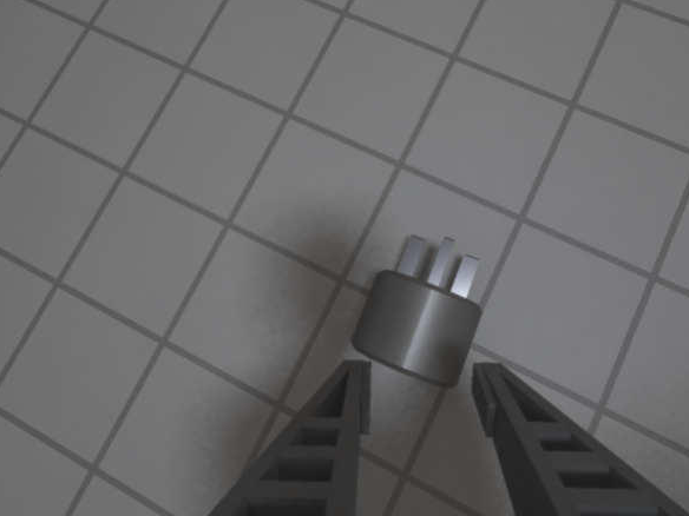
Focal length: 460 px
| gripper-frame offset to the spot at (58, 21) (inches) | left 7; up 4; forward 6 |
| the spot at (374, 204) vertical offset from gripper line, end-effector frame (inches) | up 1 |
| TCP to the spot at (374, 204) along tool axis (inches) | 4 |
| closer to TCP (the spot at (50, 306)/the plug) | plug |
